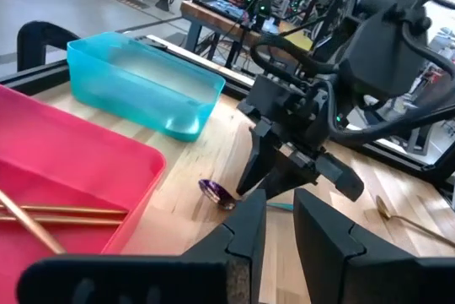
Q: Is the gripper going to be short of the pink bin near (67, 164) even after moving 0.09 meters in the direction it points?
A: yep
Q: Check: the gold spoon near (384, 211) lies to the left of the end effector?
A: nope
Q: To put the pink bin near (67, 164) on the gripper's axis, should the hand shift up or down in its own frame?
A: down
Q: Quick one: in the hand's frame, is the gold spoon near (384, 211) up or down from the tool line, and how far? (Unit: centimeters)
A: 17.7 centimeters down
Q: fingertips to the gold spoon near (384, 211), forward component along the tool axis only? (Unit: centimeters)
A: approx. 27.9 centimeters
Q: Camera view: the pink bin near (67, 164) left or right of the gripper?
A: left
